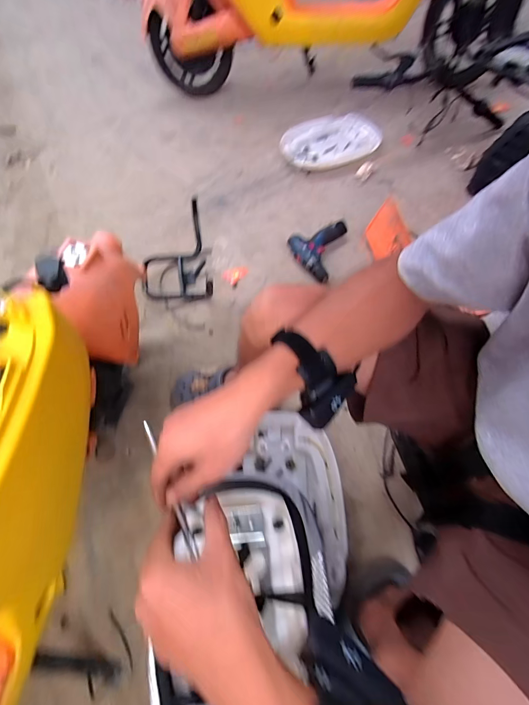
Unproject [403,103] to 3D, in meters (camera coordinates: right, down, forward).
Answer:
(0.583, -1.060, 1.366)

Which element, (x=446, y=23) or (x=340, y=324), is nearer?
(x=340, y=324)

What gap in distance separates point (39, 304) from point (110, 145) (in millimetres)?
1374

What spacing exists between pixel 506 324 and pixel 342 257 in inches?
29.93

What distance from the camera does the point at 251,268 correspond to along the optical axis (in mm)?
1017

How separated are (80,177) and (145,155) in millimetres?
295

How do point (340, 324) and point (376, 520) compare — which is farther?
point (376, 520)

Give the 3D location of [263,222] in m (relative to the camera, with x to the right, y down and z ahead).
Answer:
(-0.009, -0.460, 1.120)

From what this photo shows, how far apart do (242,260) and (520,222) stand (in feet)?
2.851

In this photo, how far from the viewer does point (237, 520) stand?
0.573 metres

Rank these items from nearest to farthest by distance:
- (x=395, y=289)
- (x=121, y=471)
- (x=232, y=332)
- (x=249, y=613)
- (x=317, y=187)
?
(x=249, y=613), (x=395, y=289), (x=121, y=471), (x=232, y=332), (x=317, y=187)

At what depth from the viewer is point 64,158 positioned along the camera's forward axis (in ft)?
4.407

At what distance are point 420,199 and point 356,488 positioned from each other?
0.947m

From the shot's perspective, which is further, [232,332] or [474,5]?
[474,5]

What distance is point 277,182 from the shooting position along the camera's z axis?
120.2 cm

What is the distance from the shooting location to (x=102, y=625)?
2.042 feet

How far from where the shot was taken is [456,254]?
0.281 m

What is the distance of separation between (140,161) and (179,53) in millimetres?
639

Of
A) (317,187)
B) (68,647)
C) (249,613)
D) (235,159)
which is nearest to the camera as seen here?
(249,613)

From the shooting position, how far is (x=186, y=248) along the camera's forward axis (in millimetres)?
1102

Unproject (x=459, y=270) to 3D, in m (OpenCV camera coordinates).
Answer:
(0.165, -0.071, 0.281)

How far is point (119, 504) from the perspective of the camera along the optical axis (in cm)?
72.6

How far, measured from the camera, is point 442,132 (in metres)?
1.280
